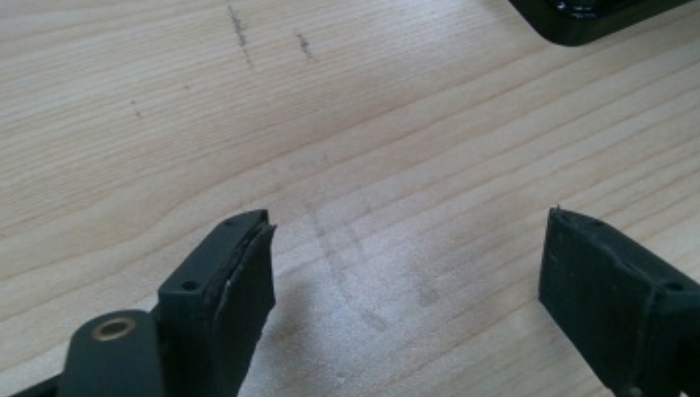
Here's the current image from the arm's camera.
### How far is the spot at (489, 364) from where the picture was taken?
0.108 meters.

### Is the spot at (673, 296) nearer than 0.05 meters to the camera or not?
No.

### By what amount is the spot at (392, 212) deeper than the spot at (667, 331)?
0.065 meters.

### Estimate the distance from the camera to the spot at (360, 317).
0.115 meters.

